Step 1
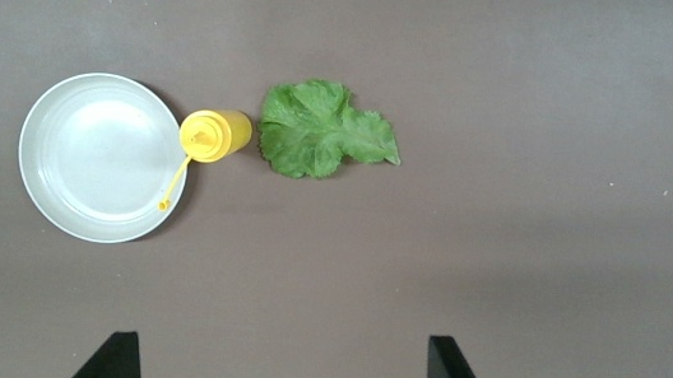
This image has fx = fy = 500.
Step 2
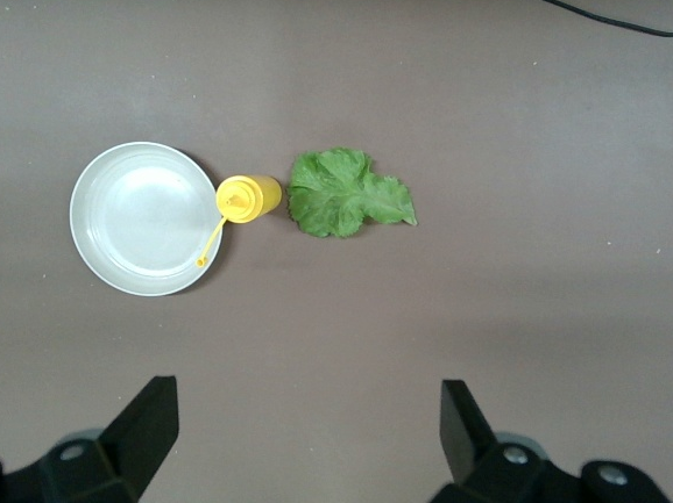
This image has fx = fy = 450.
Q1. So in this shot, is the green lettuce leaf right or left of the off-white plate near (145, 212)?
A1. Right

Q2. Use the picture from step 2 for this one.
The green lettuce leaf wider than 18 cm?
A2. No

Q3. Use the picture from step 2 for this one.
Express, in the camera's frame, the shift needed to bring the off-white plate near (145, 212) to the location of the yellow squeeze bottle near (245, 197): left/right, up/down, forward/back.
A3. Right 16.5 cm, up 1.0 cm and back 15.4 cm

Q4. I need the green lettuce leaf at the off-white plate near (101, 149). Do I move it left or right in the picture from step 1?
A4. Left

